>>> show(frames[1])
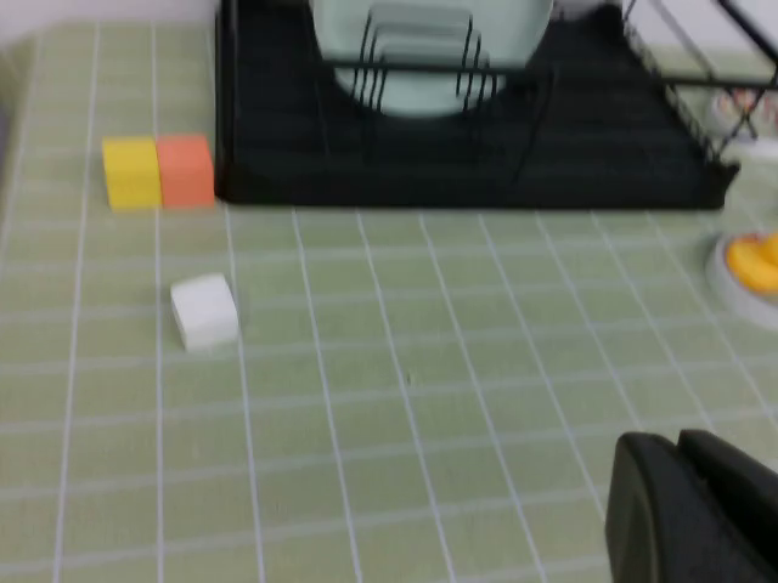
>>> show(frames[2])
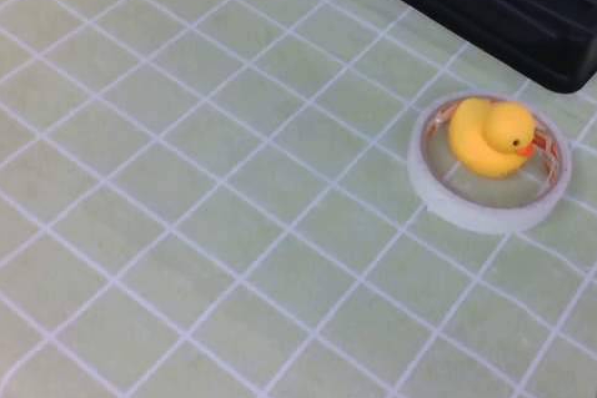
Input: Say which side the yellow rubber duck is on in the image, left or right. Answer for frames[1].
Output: Right.
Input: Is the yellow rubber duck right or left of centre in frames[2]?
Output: Right.
